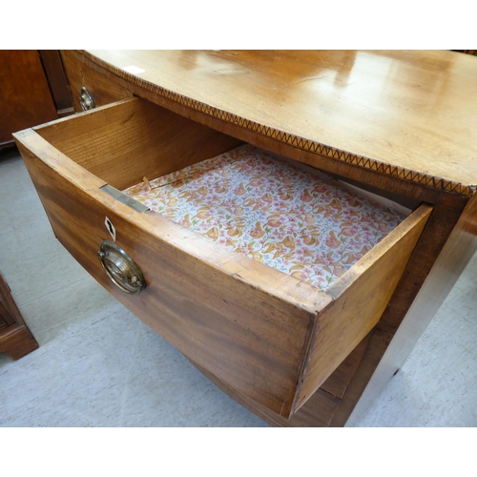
- depth at the metal bracket inside drawer near <124, 198>: 63.3 centimeters
- the drawer side panel near <359, 302> range from camera: 57.8 centimeters
